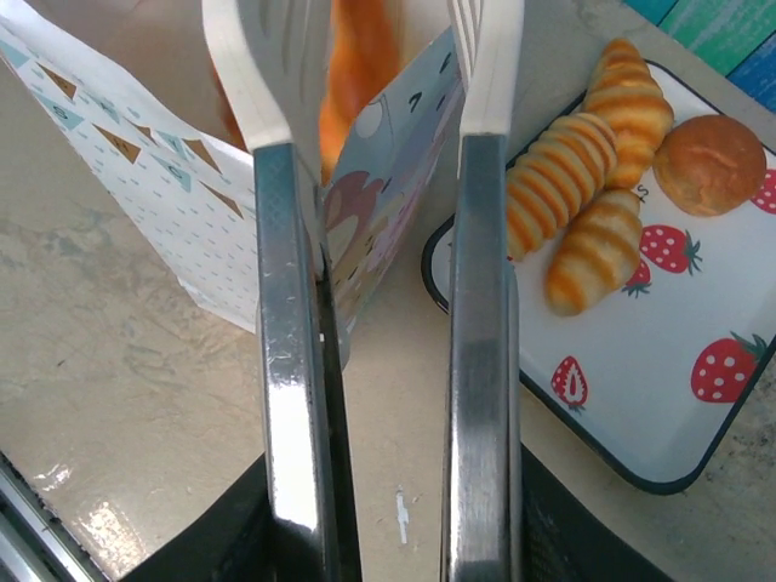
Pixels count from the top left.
Someone sees this photo directly on a screen. Which half, left or right, should they look at to find the croissant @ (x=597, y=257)?
A: left B: right
B: right
In the camera image, which side of the croissant, left or right, is the one nearer the gripper?
A: left B: right
A: left
